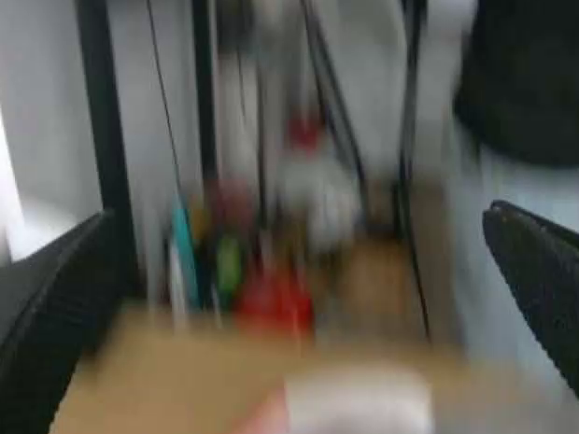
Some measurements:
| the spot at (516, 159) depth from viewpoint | 93 centimeters |
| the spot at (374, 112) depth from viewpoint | 312 centimeters |
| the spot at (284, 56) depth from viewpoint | 238 centimeters |
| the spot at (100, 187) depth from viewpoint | 84 centimeters |
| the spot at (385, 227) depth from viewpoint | 246 centimeters |
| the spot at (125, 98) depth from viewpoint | 96 centimeters |
